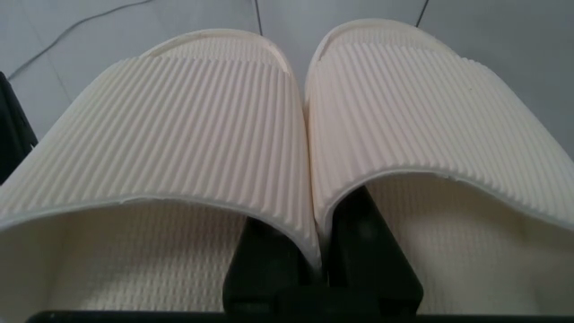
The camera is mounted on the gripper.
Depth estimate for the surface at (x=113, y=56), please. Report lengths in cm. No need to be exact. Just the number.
88
